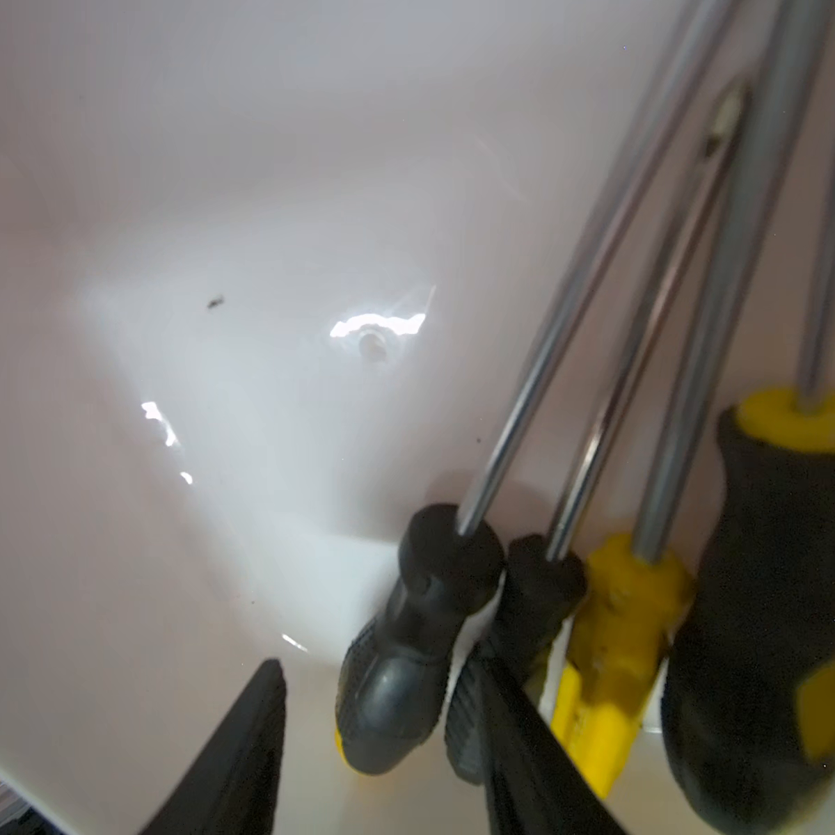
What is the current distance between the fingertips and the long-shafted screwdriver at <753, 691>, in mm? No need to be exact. 63 mm
